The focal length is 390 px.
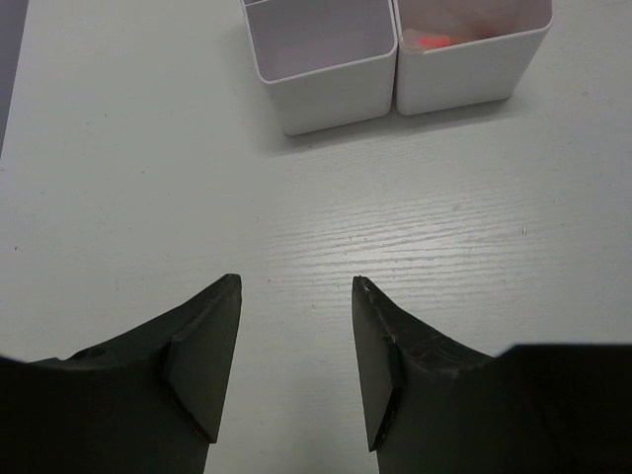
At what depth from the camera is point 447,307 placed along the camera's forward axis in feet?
0.875

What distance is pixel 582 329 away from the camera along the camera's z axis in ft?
0.816

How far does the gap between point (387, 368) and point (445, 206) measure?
231 mm

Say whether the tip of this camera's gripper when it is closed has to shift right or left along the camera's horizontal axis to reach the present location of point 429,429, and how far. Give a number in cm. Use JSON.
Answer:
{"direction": "right", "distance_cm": 2.4}

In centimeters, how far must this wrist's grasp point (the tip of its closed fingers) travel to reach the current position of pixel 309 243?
14.8

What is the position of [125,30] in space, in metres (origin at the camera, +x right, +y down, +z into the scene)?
(-0.187, -0.216, 0.393)

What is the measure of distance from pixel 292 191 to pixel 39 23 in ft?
1.178

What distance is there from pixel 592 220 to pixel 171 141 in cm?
33.7

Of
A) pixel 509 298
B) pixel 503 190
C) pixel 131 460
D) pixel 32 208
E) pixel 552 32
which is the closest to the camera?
pixel 131 460

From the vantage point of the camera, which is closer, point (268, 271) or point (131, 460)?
point (131, 460)

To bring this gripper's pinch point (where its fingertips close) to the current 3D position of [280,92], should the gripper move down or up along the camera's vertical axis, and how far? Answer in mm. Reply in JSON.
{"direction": "up", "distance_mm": 119}

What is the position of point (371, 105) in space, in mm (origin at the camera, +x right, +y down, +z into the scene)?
(48, -104, 296)

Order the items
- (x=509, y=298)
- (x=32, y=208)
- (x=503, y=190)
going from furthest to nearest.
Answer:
1. (x=32, y=208)
2. (x=503, y=190)
3. (x=509, y=298)

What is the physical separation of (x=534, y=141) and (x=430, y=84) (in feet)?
0.302

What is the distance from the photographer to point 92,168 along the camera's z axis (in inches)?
13.86

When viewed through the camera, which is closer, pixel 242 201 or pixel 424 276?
pixel 424 276

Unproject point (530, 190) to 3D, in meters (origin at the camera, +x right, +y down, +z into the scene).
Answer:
(0.161, -0.037, 0.279)

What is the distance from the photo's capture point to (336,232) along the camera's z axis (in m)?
0.295

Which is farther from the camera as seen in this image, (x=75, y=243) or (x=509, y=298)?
(x=75, y=243)

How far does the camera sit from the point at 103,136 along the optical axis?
36.0 centimetres

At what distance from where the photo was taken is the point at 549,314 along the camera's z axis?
255mm

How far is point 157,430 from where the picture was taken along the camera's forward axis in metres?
0.072

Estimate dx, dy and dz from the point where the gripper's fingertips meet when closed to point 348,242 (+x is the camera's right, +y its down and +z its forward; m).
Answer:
(0.035, -0.015, 0.142)

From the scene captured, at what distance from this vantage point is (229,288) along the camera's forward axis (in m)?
0.129

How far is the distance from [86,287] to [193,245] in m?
0.098

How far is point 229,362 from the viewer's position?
0.132 metres

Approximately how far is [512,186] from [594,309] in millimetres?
98
